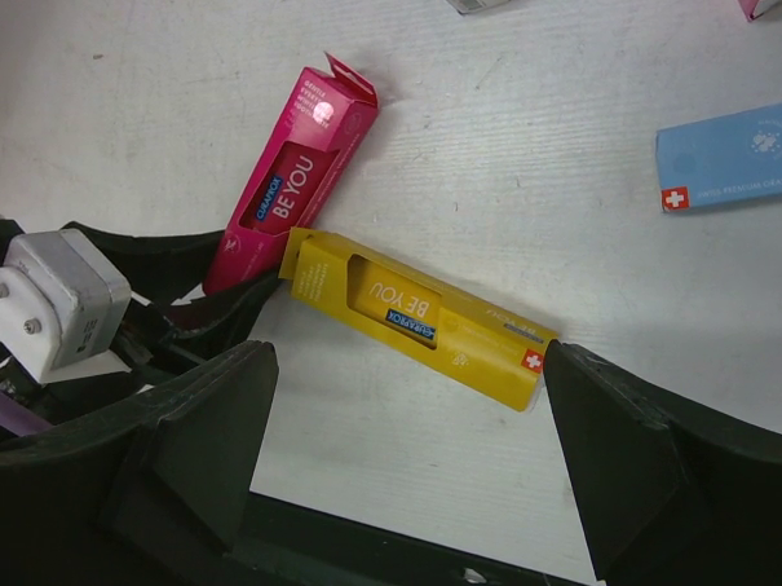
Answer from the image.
- fingertips to the pink carton located at [326, 120] under 32 centimeters?
- Yes
- how much further does the gripper need to advance to be level with the yellow carton located at [472, 340]
Report lengths in centimeters.
- About 7 centimeters along the axis.
- Which side would I find the yellow carton located at [472, 340] on relative to my fingers, left or right?
- Right, I think.
- The blue carton located at [768, 150] is to the right of the end effector, true?
- Yes
- How far does the TCP still need to travel forward to reach the level of the blue carton located at [768, 150] (centimeters)?
- Around 9 centimeters to go.
